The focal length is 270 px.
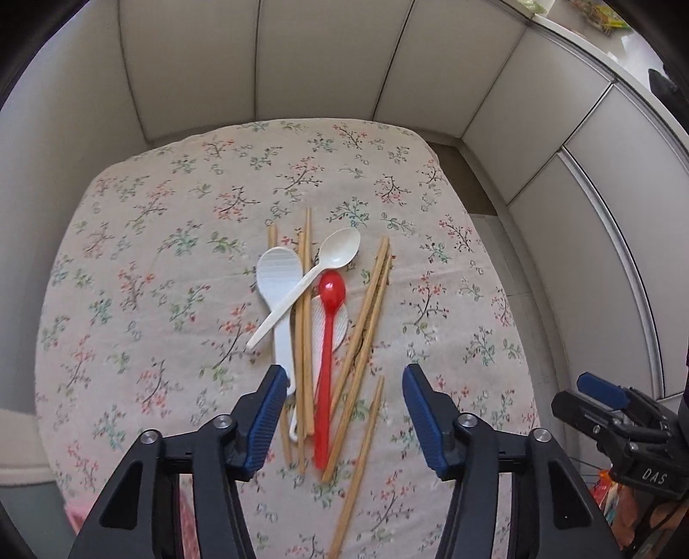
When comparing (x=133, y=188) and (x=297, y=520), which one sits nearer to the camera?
(x=297, y=520)

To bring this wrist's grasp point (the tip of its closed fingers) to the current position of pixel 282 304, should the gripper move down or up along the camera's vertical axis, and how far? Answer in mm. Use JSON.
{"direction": "up", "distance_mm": 32}

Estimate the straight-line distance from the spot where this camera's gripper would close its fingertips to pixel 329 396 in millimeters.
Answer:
104

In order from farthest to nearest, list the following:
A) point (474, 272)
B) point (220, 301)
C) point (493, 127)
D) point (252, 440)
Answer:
point (493, 127), point (474, 272), point (220, 301), point (252, 440)

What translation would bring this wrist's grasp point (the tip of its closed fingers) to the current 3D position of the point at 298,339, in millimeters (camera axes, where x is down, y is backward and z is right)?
(-2, -103, -42)

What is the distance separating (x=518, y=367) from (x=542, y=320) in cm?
62.0

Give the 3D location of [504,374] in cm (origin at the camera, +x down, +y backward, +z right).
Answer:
(8.6, -26.5, 18.6)

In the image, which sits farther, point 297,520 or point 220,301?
point 220,301

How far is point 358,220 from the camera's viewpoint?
0.993 feet

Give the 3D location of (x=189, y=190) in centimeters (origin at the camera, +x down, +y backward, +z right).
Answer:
(-14.1, -27.2, -19.8)

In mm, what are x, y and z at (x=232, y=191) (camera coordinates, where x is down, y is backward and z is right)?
(-135, -283, -138)

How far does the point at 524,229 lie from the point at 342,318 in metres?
0.79

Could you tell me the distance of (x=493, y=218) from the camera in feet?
2.78

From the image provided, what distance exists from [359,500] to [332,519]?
32 millimetres

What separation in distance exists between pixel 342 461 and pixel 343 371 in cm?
8.4

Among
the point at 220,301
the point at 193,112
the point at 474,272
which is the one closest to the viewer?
the point at 220,301

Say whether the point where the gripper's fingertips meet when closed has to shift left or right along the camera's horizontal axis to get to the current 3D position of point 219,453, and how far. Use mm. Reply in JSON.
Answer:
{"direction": "left", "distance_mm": 35}

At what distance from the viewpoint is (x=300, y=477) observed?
7.61 inches

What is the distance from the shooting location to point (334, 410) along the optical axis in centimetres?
22.1

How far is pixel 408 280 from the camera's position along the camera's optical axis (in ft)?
0.94

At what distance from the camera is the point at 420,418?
0.293 ft

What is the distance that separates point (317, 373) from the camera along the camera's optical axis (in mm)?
231

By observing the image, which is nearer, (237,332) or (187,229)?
(237,332)

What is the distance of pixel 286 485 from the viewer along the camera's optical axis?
188mm

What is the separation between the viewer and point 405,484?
0.677 feet

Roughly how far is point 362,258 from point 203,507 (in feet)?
0.88

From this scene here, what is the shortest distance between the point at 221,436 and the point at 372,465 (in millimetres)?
190
